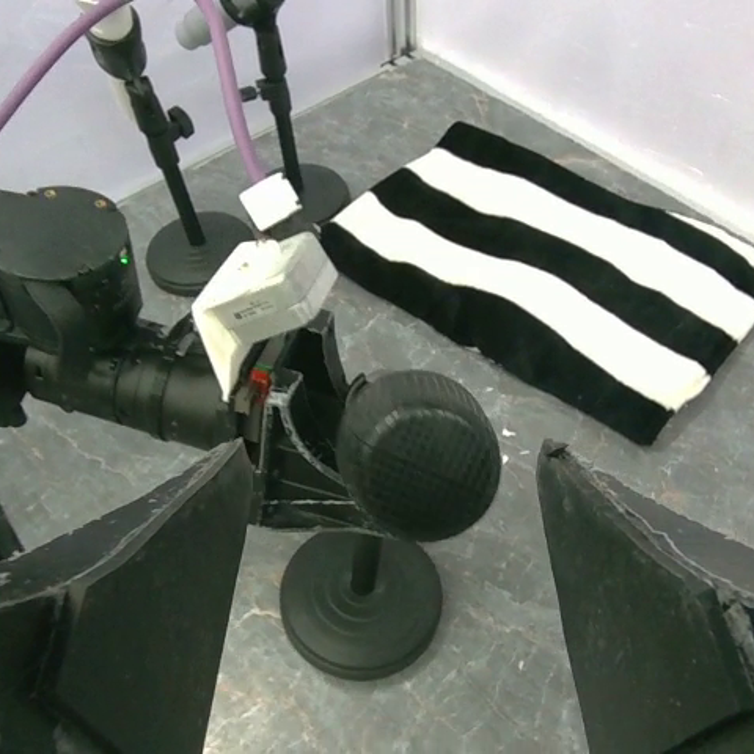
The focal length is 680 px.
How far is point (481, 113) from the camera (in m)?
0.836
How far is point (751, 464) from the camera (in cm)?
53.7
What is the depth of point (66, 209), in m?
0.290
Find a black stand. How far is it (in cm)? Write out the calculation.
Pixel: (360, 592)
Edges: (280, 596), (438, 618)
Span in the image = sqrt((438 - 280)^2 + (618 - 596)^2) = 160 px
Real span ≈ 11.0 cm
Depth = focal length * real span / span in the image = 680 * 11.0 / 160 = 46.8 cm
